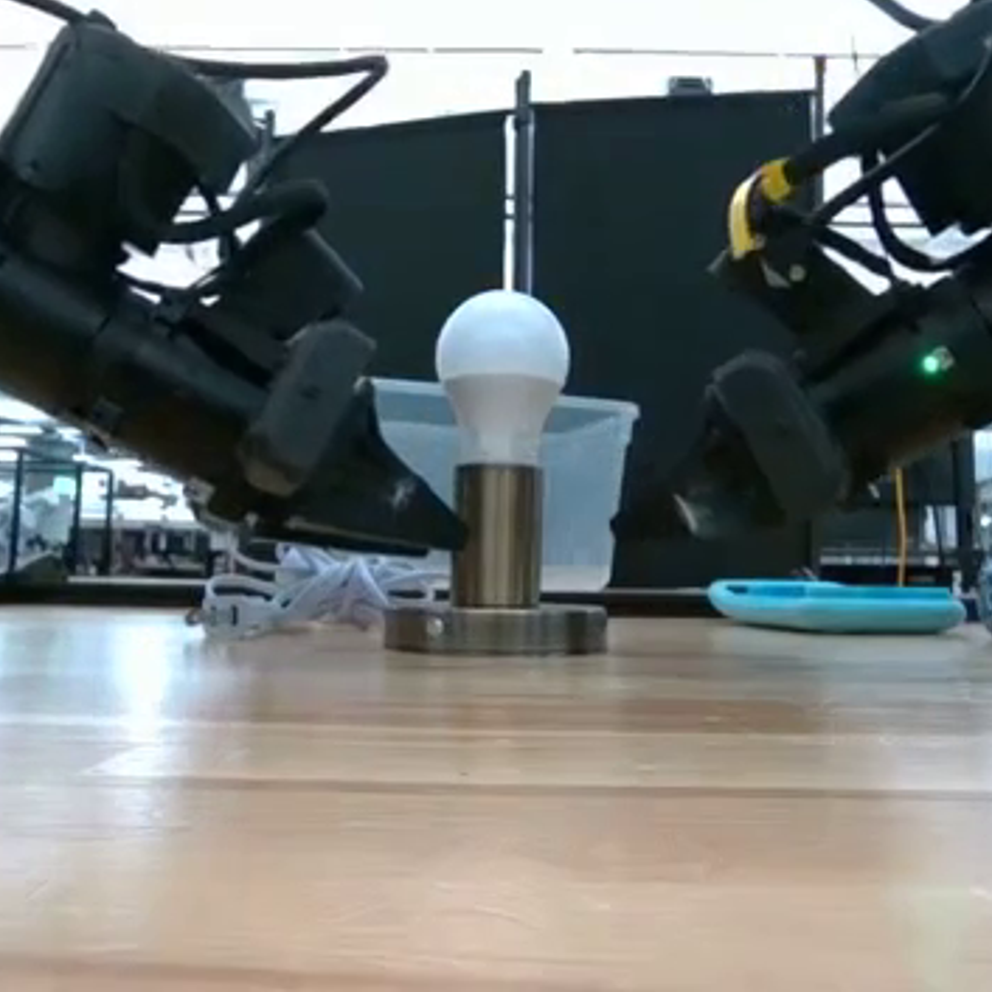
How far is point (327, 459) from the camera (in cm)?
28.5
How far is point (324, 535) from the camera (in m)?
0.401
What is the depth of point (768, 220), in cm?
32.8
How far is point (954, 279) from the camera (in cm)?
32.6
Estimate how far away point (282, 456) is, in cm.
28.0
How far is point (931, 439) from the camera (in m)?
0.336
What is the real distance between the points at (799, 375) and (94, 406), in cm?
24.1
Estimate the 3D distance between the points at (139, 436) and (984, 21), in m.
0.322
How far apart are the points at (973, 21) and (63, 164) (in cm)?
30.5
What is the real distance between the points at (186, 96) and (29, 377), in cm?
11.3
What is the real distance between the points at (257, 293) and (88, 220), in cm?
6.2
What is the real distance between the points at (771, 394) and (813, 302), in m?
0.072
